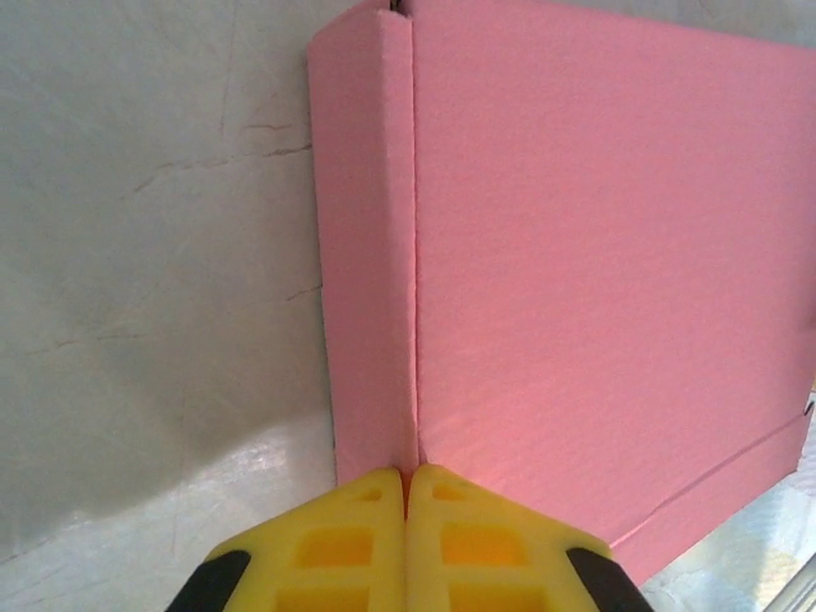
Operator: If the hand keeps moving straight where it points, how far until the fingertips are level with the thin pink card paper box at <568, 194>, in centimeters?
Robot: 4.3 centimeters
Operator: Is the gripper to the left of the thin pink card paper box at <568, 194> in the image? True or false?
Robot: true
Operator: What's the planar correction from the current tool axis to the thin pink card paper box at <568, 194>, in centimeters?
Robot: 3.7 centimeters right, then 4.6 centimeters up
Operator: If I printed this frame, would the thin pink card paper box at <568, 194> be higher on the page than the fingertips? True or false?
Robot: true
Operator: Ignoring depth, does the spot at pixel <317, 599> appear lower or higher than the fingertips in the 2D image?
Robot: lower
